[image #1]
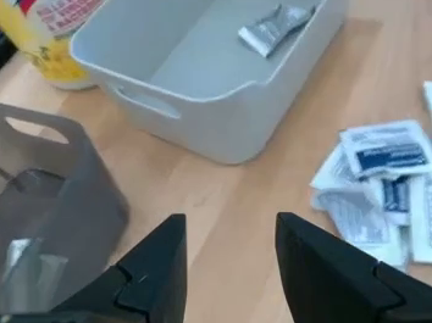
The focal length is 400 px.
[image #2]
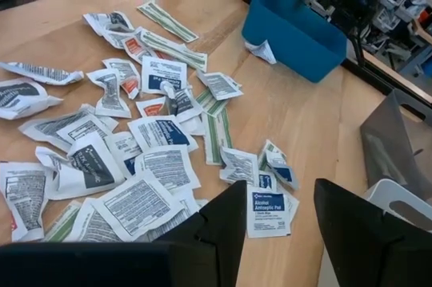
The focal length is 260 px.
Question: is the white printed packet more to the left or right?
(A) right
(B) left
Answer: B

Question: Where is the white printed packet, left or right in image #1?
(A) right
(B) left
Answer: A

